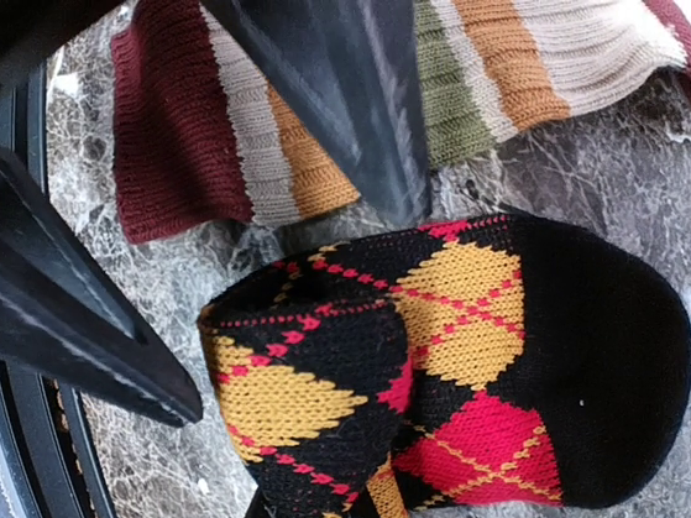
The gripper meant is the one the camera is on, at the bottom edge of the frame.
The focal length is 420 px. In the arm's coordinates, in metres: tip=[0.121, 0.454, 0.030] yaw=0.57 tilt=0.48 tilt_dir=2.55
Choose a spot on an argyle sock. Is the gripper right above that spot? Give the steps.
Argyle sock: at (545, 345)
Going straight down, the gripper lands at: (323, 480)
Gap right in the picture ≈ 0.057 m
Gap up in the picture ≈ 0.039 m
Picture right, in the arm's axes = (cos(yaw), sin(yaw)) = (cos(0.57), sin(0.57)) = (0.842, 0.540)
Picture up, in the arm's axes = (-sin(yaw), cos(yaw)) = (-0.540, 0.842)
Move = gap right × picture right + gap up × picture up = 0.057 × (0.842, 0.540) + 0.039 × (-0.540, 0.842) = (0.027, 0.064) m
New position = tip + move = (0.121, 0.454) + (0.027, 0.064) = (0.148, 0.518) m
Length of the move = √(0.027² + 0.064²) = 0.069 m
Lined up (within 0.02 m)? 0.069 ≥ 0.02, so no
